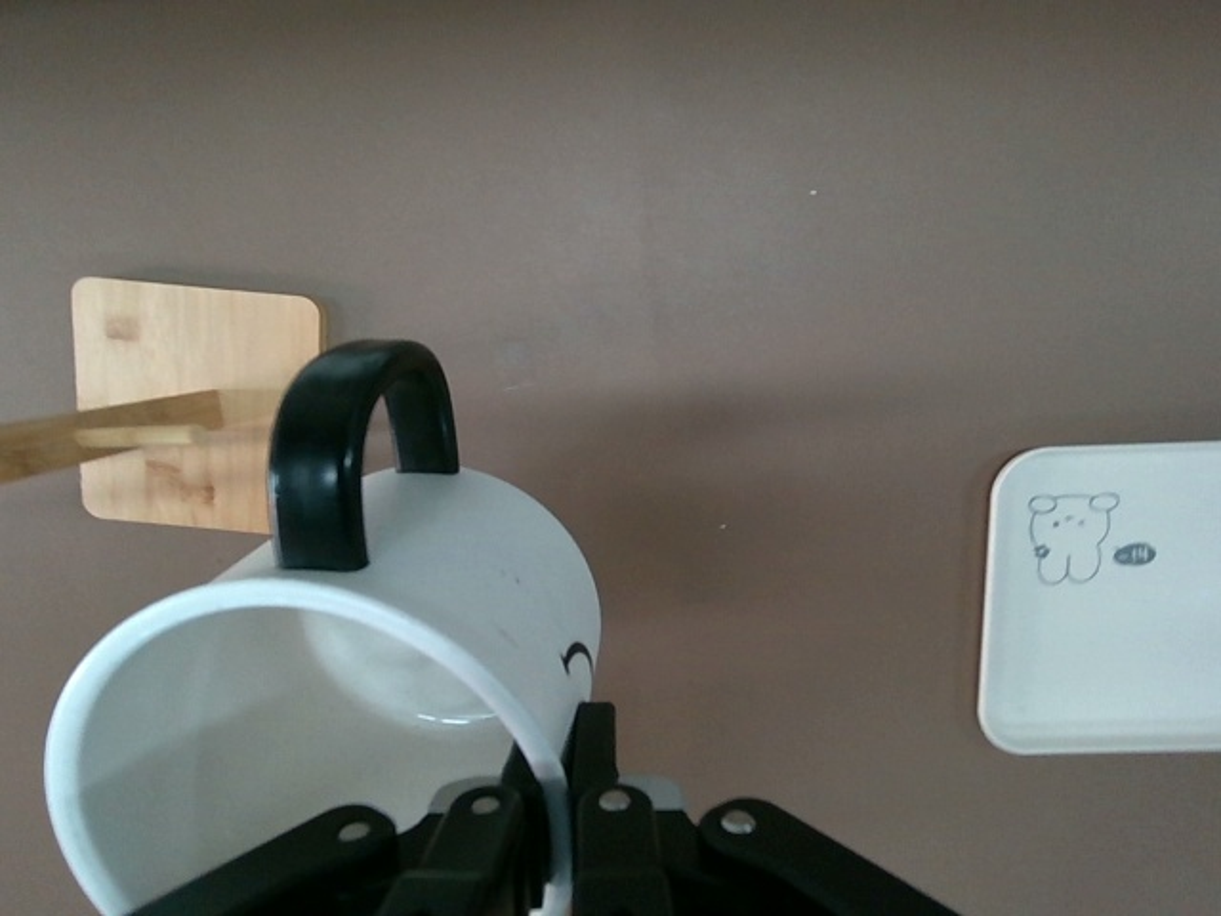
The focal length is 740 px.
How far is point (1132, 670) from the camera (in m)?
0.510
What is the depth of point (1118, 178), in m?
0.451
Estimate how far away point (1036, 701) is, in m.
0.514
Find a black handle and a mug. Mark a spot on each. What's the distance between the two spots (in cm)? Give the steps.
Black handle: pixel (329, 401), depth: about 12.5 cm
Mug: pixel (405, 638), depth: about 11.8 cm
Gap in the image plane: about 4.1 cm
Depth gap = 12.5 - 11.8 = 0.7 cm
Distance = sqrt(gap in the image plane^2 + depth gap^2) = sqrt(4.1^2 + 0.7^2) = 4.2 cm
